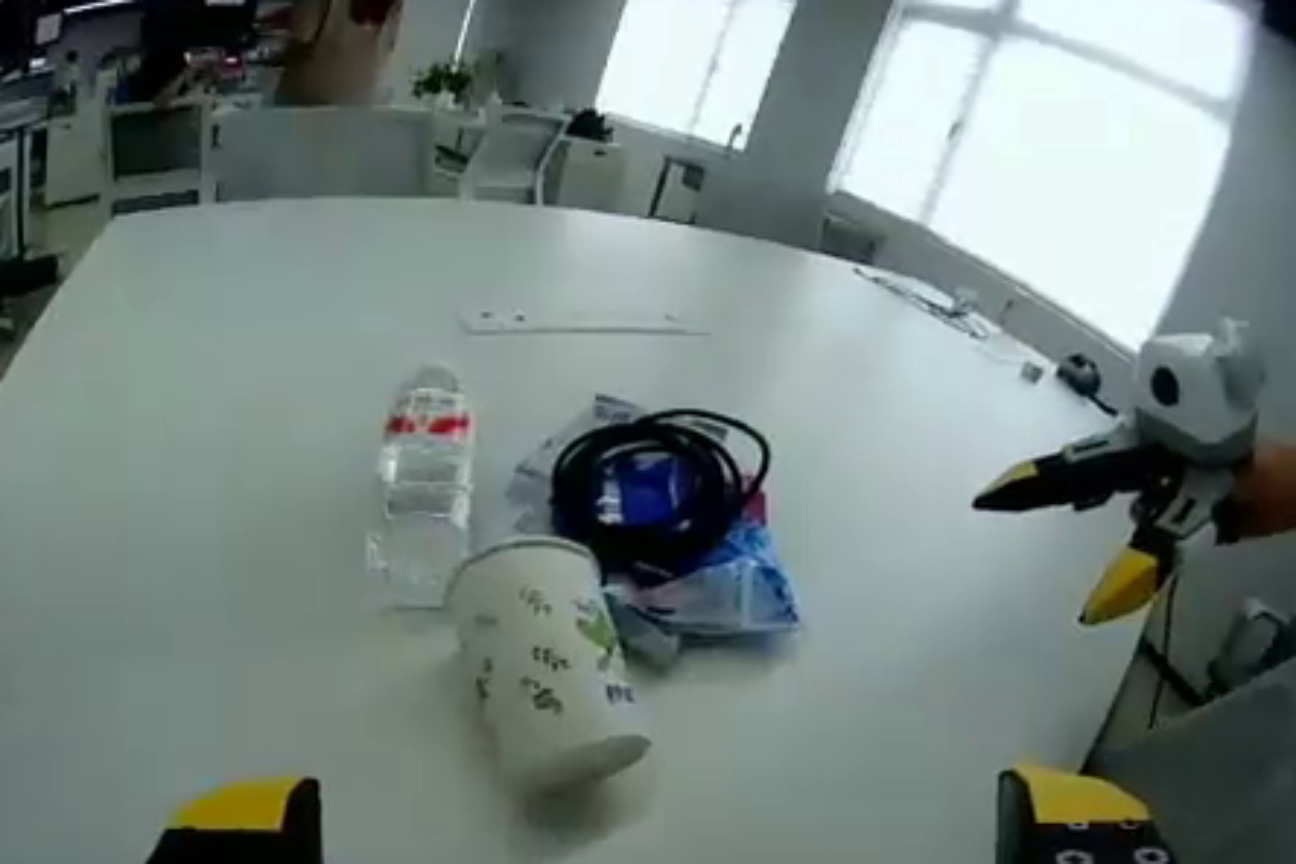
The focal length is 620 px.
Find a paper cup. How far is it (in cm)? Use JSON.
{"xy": [541, 652], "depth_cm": 20.4}
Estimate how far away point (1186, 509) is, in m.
0.238
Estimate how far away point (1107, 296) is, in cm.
187.4
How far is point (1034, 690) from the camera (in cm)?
35.2
